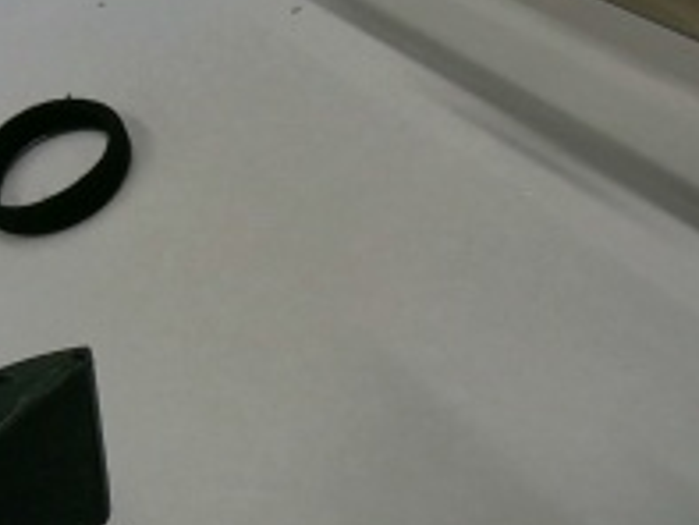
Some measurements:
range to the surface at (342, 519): 14 centimetres
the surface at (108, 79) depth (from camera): 24 centimetres
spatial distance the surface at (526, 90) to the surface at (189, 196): 9 centimetres
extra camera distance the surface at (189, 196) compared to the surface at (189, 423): 4 centimetres
